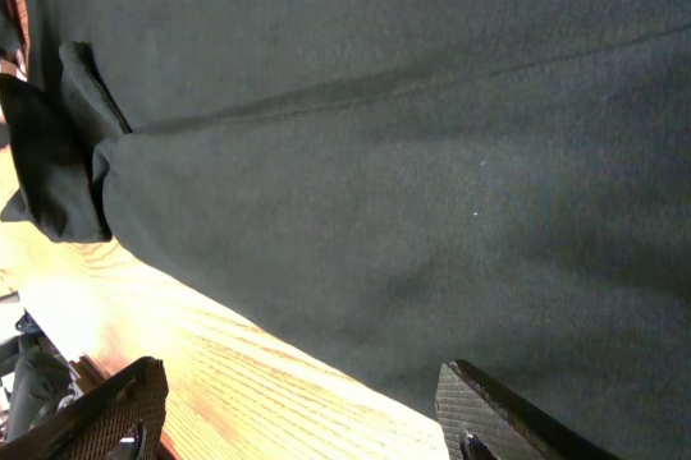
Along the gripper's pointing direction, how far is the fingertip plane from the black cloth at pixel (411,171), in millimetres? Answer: About 71 mm
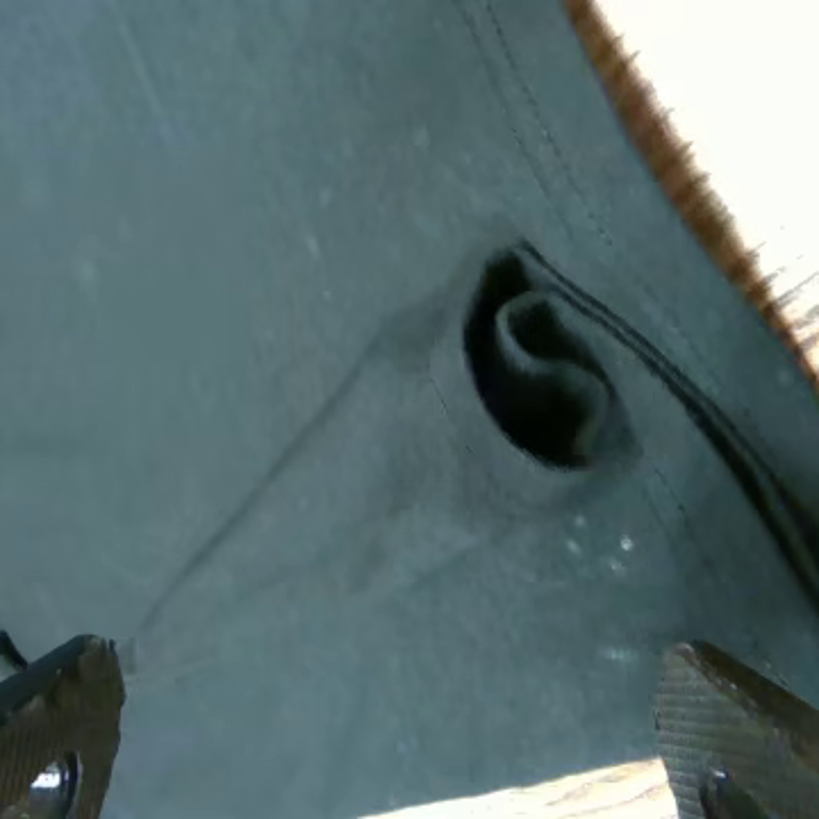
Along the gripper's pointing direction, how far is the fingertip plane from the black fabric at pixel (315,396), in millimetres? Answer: About 121 mm
